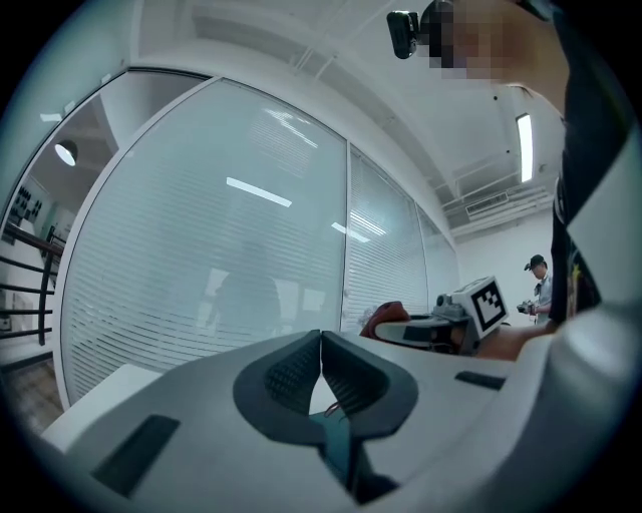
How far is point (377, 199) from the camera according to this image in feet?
3.649

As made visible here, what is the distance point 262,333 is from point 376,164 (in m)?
1.601

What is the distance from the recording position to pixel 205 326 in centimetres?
37.8

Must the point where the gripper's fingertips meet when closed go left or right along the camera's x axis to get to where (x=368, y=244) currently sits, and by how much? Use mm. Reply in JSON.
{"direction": "right", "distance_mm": 280}

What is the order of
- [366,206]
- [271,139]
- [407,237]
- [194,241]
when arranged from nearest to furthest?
[194,241] → [271,139] → [366,206] → [407,237]

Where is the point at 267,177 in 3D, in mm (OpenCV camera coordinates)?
(-246, -354, 620)

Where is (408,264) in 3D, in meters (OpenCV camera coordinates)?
(0.734, 0.070, 1.171)

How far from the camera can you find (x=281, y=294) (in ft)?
1.793

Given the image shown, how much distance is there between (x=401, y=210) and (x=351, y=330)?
48.08 inches

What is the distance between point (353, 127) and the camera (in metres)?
1.269

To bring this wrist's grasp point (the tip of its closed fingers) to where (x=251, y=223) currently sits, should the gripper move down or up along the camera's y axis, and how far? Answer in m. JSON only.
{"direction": "up", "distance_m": 0.175}

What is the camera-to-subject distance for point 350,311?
701mm

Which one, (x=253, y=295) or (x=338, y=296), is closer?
(x=253, y=295)

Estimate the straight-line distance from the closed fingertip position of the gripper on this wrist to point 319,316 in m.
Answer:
0.541

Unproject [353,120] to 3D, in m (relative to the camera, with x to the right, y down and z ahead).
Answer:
(0.355, -1.505, 1.330)

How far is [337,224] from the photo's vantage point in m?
0.791

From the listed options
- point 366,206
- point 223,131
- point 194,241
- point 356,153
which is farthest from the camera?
point 356,153

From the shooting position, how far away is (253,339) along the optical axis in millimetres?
449

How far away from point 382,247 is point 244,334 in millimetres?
918

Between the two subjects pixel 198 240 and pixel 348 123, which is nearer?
pixel 198 240

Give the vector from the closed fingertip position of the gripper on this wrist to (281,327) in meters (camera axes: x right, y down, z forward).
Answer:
(-0.155, 0.209, 0.404)

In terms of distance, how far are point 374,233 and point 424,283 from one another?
85.8 centimetres

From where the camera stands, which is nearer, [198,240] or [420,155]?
[198,240]

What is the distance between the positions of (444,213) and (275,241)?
3981mm

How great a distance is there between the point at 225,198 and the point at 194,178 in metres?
0.155

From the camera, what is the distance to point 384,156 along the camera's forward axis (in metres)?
1.490

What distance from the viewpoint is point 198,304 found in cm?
38.3
